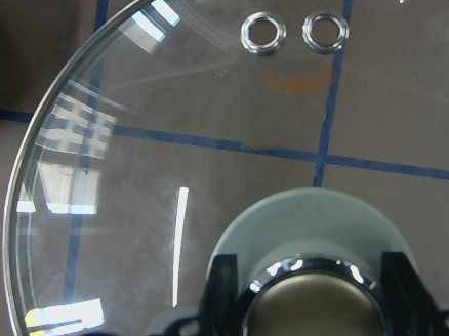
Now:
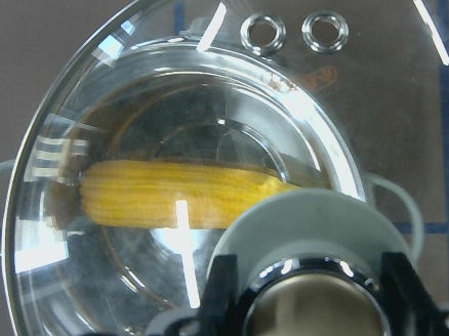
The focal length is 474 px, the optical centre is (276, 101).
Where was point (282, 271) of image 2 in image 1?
moved
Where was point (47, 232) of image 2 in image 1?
out of view
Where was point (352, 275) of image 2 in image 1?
moved
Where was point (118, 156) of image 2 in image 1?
out of view
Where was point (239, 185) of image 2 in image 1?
out of view
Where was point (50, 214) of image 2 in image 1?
out of view
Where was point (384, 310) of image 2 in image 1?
on the gripper
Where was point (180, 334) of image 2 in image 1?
on the gripper
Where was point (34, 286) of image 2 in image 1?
out of view
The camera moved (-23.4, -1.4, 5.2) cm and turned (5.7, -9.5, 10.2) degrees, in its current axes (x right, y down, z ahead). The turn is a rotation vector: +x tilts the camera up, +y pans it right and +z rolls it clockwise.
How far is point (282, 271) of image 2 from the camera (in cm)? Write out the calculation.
Match in image 1: it moved, so can't triangulate
Depth by eye ~ 14.1 cm
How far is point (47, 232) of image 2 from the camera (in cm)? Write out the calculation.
Match in image 1: out of view, so can't triangulate
Depth by eye ~ 22.0 cm
